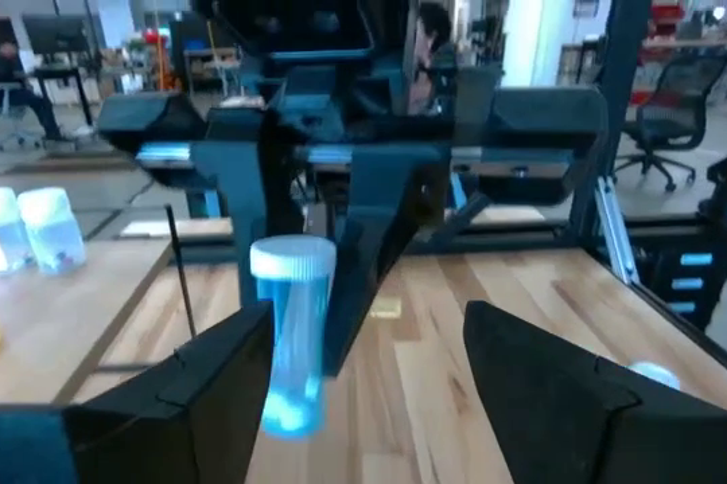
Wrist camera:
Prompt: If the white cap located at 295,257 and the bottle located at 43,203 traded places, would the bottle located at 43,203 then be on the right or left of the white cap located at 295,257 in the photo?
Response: right

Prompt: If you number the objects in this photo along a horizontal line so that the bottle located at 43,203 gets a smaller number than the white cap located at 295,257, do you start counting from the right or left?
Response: left

